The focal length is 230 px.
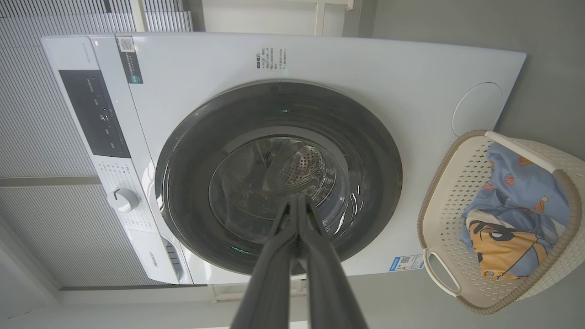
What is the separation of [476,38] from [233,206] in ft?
2.27

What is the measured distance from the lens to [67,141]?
1.22 m

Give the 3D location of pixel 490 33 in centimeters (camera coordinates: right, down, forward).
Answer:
(44.0, -32.6, 46.8)

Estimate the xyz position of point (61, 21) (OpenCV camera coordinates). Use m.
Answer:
(-1.095, -0.765, 1.004)

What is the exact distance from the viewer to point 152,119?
385mm

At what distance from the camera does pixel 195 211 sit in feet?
1.50

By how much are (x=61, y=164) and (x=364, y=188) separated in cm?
171.3

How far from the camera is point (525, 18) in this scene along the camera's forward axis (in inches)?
15.43

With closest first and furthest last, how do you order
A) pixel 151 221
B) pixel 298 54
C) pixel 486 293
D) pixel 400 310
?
pixel 298 54 < pixel 486 293 < pixel 151 221 < pixel 400 310

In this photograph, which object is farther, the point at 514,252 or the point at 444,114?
the point at 444,114

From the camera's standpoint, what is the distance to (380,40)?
352mm

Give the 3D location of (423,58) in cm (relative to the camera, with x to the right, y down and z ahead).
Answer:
(22.2, -20.7, 36.8)

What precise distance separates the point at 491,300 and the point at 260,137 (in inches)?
19.48

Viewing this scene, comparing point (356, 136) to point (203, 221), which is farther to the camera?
point (203, 221)

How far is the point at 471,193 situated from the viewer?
0.49m

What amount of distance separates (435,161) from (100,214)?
178.3cm

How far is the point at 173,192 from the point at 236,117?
184 millimetres

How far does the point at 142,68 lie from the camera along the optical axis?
342mm

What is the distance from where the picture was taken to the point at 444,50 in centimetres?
36.4

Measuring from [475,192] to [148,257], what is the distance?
79.2cm

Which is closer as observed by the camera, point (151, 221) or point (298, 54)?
point (298, 54)

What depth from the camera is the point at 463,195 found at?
48.9 cm

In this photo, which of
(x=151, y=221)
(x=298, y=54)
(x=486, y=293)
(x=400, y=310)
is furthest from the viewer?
(x=400, y=310)
